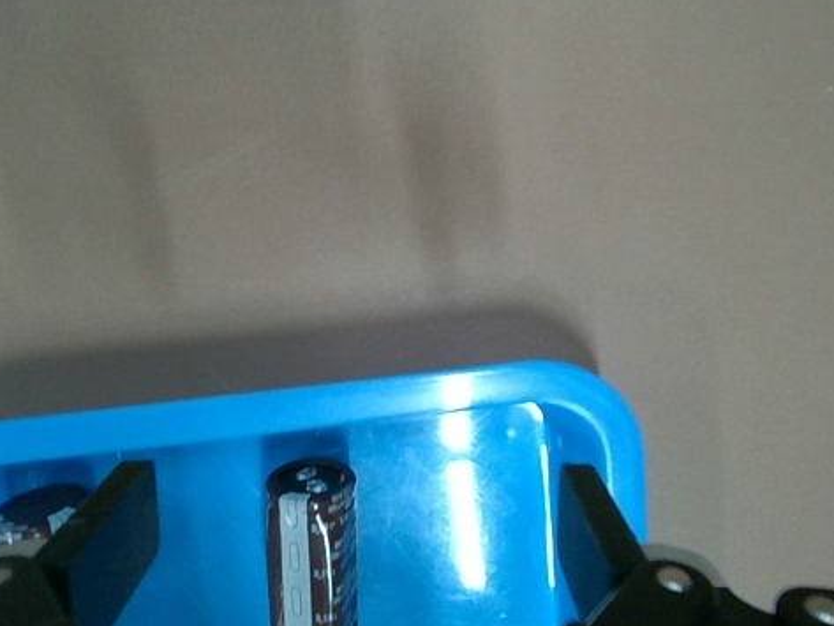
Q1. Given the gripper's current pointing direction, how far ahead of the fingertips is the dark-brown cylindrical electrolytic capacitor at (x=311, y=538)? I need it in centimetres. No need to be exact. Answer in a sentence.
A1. The fingertips would draw even with the dark-brown cylindrical electrolytic capacitor at (x=311, y=538) after a forward move of 5 cm.

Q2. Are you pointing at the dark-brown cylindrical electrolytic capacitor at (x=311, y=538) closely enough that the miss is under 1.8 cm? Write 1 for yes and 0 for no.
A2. 0

